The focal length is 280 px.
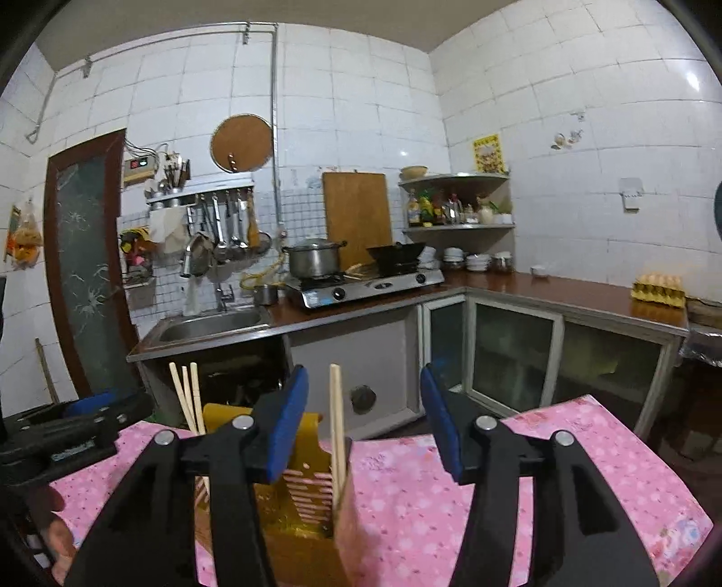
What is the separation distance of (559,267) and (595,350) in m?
0.715

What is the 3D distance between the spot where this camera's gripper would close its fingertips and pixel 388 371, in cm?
120.0

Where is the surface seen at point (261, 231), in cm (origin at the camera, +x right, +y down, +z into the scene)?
(-53.2, -34.4, 138.3)

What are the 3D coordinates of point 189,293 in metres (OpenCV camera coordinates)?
(-0.863, -0.017, 1.206)

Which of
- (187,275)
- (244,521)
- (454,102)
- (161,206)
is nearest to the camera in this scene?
(244,521)

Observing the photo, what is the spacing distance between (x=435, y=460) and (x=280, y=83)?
74.71 inches

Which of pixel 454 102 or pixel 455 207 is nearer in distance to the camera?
pixel 455 207

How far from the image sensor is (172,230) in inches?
41.78

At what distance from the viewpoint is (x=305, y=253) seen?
1182 millimetres

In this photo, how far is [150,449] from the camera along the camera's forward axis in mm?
60

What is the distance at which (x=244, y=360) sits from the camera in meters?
0.984

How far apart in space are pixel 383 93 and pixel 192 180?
1409 millimetres

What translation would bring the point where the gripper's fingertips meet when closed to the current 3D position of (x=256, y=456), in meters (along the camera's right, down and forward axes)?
(-0.034, 0.013, -0.058)

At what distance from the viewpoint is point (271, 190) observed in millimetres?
1382

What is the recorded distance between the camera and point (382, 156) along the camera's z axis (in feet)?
5.458

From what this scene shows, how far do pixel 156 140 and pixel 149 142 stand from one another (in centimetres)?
4.6

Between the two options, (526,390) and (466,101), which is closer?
(526,390)

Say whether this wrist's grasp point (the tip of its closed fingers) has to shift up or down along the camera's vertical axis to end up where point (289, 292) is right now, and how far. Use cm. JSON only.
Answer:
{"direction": "up", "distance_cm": 5.7}

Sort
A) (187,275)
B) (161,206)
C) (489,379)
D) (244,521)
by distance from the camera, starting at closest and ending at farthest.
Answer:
(244,521) → (187,275) → (161,206) → (489,379)

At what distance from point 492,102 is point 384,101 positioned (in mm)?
763

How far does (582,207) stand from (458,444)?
5.407 feet

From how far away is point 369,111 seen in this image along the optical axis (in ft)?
5.166

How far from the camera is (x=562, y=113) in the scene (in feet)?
3.310

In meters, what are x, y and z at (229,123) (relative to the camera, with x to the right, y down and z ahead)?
(-0.735, -0.961, 1.192)

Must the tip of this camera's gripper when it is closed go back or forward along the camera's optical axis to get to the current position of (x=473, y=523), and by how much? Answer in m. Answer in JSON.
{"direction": "back", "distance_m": 0.082}

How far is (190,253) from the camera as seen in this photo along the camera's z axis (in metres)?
1.007

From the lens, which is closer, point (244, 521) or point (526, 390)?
point (244, 521)
